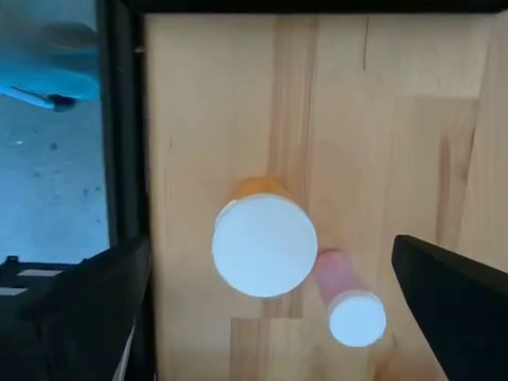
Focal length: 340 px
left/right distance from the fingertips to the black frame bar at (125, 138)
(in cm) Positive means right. -8.5
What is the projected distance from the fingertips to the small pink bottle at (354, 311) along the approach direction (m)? 0.031
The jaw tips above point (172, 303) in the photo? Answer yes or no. yes
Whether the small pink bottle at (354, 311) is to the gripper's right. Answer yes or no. yes
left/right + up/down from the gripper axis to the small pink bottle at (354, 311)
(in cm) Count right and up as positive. (3.8, -5.2)
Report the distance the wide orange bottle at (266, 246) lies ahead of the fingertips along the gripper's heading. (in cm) 3.2
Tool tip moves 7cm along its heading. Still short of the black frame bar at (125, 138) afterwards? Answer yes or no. yes
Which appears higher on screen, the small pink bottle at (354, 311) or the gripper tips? the gripper tips
